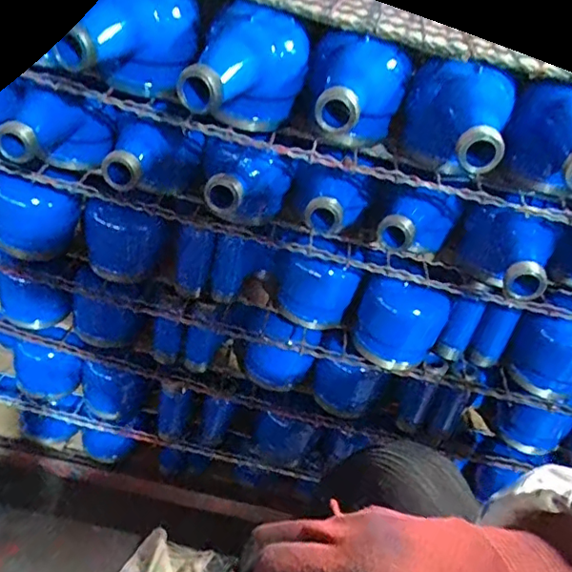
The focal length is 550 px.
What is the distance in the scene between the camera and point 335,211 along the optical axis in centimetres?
46.0

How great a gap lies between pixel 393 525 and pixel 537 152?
370 mm

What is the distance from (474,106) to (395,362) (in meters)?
0.263

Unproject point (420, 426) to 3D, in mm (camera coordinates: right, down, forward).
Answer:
(156, 162, 640)

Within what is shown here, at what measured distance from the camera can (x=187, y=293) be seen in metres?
0.592

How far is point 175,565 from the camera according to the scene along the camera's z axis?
2.541 ft

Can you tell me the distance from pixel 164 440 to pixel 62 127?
0.393 m

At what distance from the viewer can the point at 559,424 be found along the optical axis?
640 millimetres

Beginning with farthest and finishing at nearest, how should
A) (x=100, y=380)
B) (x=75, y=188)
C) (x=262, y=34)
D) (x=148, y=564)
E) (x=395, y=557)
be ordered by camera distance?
(x=148, y=564) > (x=100, y=380) > (x=75, y=188) > (x=262, y=34) > (x=395, y=557)

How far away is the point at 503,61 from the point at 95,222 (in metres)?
0.403

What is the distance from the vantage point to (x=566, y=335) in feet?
1.793

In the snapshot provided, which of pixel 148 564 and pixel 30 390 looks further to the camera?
pixel 148 564

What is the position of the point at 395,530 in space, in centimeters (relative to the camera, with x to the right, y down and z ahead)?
(4.7, 10.5, 23.9)

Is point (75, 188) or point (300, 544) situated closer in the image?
point (300, 544)

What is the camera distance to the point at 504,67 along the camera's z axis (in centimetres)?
40.7

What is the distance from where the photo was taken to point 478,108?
0.406 meters

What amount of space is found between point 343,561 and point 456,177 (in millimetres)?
348

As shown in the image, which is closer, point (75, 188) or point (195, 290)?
point (75, 188)

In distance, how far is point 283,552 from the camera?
0.741ft

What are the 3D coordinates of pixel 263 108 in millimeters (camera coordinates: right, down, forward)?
(-18, -145, 452)

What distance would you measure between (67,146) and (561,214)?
442mm

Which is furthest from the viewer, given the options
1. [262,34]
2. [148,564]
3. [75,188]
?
[148,564]

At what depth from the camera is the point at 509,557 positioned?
237 millimetres
